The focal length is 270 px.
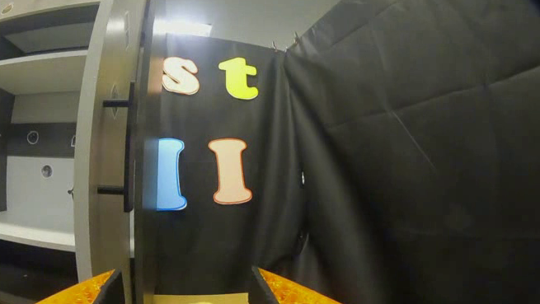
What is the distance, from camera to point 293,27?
2417 mm

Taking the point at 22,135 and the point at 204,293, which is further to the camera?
the point at 204,293

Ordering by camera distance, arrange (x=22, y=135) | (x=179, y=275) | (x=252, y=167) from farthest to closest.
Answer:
(x=252, y=167) → (x=179, y=275) → (x=22, y=135)

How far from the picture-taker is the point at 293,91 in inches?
49.96

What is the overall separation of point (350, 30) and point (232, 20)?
5.812 feet

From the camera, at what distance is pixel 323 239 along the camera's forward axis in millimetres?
990

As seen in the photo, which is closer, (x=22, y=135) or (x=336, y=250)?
(x=22, y=135)

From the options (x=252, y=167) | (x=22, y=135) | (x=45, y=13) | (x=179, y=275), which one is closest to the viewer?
(x=45, y=13)

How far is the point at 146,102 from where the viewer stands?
16.99 inches

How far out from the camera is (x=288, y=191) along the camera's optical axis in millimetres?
1131

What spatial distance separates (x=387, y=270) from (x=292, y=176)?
0.610 metres

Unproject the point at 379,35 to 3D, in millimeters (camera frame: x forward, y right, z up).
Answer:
(770, 413, 437)

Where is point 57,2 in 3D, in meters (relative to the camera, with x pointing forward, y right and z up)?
(0.396, -0.489, 0.459)

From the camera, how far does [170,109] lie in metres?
0.983

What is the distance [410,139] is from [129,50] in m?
0.741

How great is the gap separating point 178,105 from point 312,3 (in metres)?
1.901

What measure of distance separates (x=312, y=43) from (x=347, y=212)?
837 mm

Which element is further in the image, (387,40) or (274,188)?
(274,188)

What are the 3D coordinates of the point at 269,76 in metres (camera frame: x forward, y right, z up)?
(1.303, 0.014, 0.437)

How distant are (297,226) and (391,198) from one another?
0.485 m

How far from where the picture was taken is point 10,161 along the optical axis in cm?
52.1

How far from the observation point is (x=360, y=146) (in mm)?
881

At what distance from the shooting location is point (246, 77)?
4.030 ft
